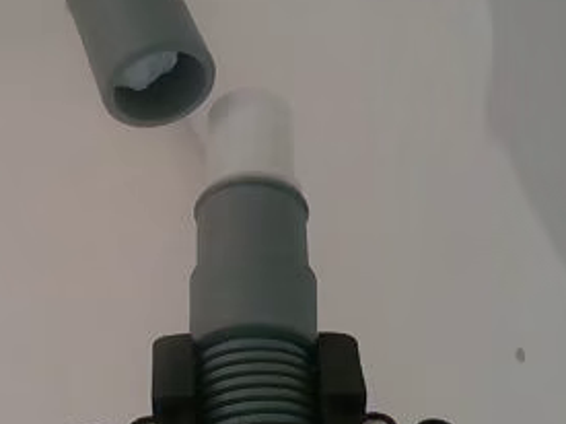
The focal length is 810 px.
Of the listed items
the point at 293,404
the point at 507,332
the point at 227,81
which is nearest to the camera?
the point at 293,404

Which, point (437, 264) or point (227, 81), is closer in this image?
point (437, 264)

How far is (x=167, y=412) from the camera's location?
146mm

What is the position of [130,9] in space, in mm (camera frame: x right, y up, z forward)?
(-36, 48, 194)

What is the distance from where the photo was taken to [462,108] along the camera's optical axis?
336 millimetres

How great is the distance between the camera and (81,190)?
25.26 inches

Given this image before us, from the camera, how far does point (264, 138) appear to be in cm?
18.8

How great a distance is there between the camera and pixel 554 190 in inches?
11.33

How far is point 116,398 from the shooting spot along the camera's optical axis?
544 mm

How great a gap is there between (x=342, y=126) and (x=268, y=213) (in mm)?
254

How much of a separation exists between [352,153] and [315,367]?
10.29 inches

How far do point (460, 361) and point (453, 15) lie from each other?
14.2 cm

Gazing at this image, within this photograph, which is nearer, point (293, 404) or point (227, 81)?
point (293, 404)

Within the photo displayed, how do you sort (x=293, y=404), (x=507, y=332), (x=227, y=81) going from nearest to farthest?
(x=293, y=404)
(x=507, y=332)
(x=227, y=81)

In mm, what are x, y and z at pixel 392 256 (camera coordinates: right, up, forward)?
(49, -20, 372)

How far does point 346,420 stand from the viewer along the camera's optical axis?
0.480 feet

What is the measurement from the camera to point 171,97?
0.205 meters

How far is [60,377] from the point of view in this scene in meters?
0.544

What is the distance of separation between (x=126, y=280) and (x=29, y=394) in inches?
4.61

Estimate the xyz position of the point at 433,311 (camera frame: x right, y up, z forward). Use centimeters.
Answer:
(6.2, -4.2, 34.2)

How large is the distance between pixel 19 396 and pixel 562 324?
0.379 m

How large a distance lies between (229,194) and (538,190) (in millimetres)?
155

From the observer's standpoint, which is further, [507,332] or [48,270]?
[48,270]
